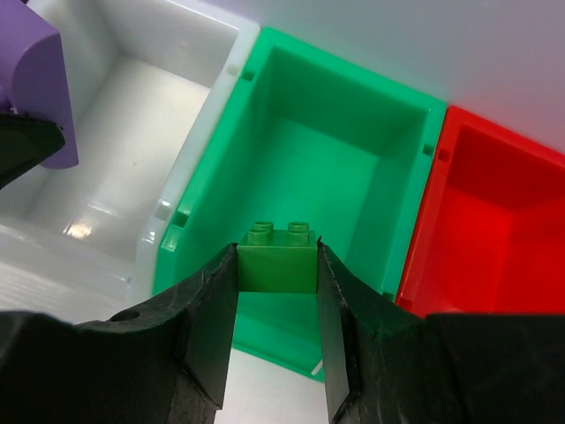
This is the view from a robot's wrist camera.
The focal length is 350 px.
depth from camera for the spot at (19, 299)
I need it in millimeters. A rough figure will do.
=> 226
Is the spot at (31, 278) more distant from the camera than 140 millimetres? (Y/N)
=> Y
Determine whether the spot at (24, 85) is located at a distance greater than 200 millimetres from the camera. (Y/N)
=> N
Is the spot at (297, 130) located more distant from the camera compared to the spot at (64, 310)? (Y/N)
=> Y
depth from camera for the spot at (147, 25)
I need it in millimeters. A rough figure will do.
=> 226
Quick one: depth of the spot at (401, 174) (millimeters)? A rough figure will do.
=> 212
